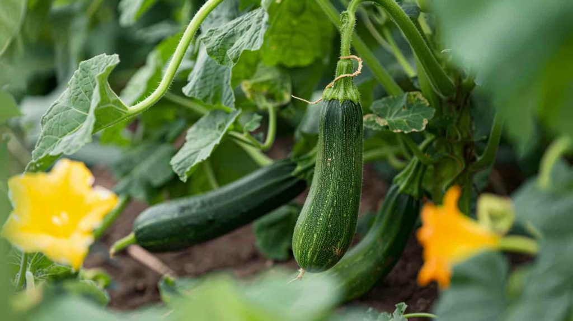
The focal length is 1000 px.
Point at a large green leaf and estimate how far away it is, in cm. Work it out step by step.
Location: (78, 112)
Edge pixels: (36, 169), (118, 58)
Size in pixels = √((118 - 36)² + (169 - 58)²) = 138 px
Physical size ≈ 12.5 cm
Depth = focal length · physical size / size in pixels = 1000 · 12.5 / 138 = 90.6 cm
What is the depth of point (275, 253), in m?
1.243
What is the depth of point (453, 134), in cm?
105.3
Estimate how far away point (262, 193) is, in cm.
112.0
